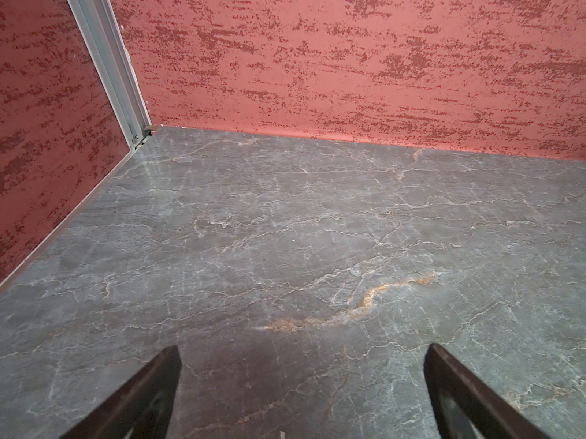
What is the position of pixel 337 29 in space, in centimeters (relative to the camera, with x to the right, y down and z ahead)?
(6.2, -24.6, 33.7)

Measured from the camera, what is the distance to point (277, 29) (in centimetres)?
34.3

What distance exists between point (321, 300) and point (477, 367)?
0.12m

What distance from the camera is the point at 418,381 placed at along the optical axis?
174mm

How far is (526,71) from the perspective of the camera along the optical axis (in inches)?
13.81

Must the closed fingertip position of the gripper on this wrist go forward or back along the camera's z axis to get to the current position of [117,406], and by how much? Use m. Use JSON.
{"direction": "back", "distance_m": 0.026}

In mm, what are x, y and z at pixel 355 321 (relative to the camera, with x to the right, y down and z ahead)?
(52, 79, 203)

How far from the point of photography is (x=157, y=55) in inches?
14.89

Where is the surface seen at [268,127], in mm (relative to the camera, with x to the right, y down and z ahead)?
(-42, -151, 438)

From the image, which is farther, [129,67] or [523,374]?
[129,67]

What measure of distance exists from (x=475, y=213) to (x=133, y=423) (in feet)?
1.20

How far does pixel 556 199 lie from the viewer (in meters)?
0.33

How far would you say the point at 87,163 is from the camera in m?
0.36

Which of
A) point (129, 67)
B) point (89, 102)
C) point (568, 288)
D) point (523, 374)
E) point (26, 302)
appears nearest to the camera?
point (523, 374)

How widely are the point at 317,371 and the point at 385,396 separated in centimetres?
4.8

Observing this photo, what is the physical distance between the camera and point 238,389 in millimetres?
169

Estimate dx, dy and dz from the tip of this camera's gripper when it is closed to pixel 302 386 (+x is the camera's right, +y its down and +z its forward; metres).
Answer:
(0.004, 0.057, 0.076)

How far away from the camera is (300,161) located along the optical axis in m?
0.36

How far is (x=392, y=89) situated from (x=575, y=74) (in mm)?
263

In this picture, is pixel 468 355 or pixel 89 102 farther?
pixel 89 102

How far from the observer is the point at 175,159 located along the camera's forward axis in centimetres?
35.4

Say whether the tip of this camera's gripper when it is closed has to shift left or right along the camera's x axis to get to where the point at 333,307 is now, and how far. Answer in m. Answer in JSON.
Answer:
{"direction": "right", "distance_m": 0.032}

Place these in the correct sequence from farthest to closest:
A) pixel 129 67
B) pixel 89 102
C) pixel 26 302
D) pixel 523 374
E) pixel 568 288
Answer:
pixel 129 67 → pixel 89 102 → pixel 568 288 → pixel 26 302 → pixel 523 374

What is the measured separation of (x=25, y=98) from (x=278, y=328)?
354 mm

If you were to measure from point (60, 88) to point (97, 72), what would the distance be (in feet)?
0.23

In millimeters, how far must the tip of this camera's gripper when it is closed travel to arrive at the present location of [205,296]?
142
